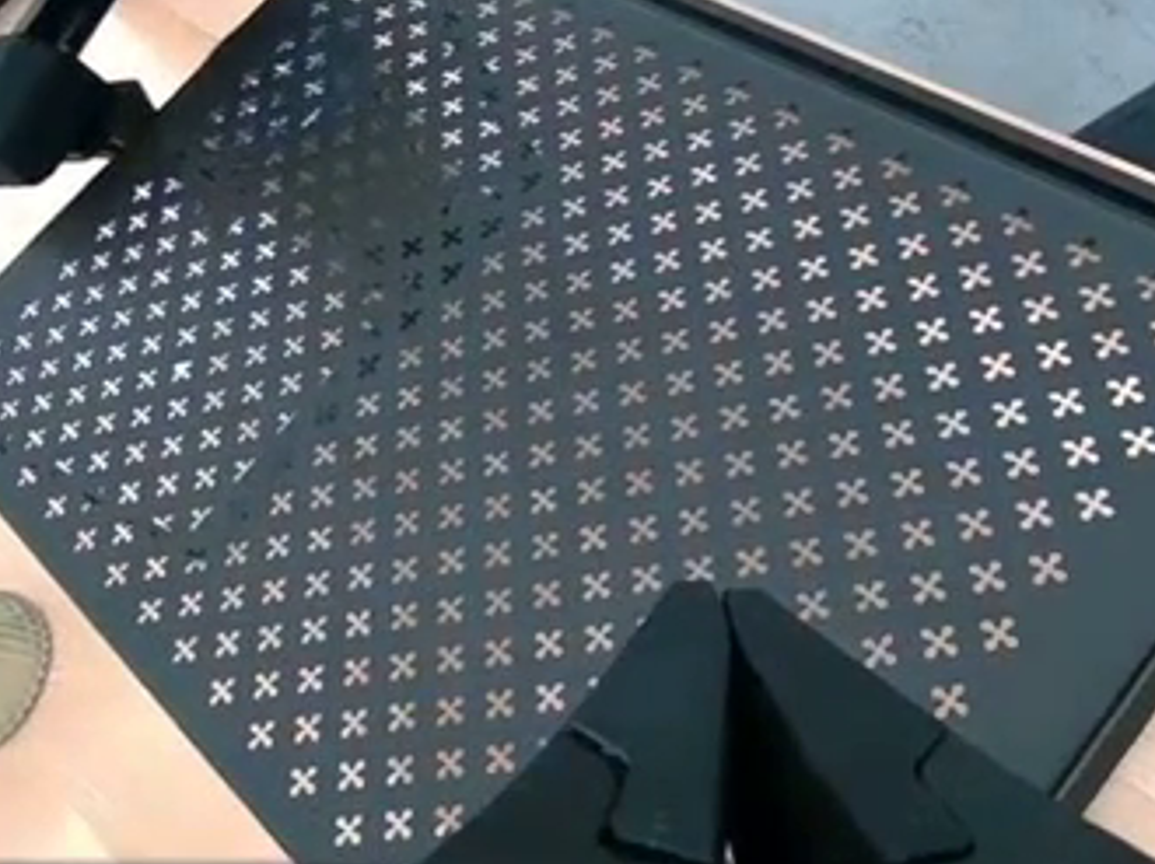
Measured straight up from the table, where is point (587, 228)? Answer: Approx. 0.133 m
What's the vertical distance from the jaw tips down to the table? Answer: Approx. 0.250 m
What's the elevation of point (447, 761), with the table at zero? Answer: Approx. 0.135 m
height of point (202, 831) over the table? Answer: Approx. 0.000 m
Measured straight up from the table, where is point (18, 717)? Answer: Approx. 0.000 m
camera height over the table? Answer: Approx. 0.355 m
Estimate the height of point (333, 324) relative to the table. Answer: Approx. 0.133 m
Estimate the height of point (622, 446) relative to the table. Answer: Approx. 0.133 m
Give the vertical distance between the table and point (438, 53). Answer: Approx. 0.132 m
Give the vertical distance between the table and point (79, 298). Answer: Approx. 0.133 m
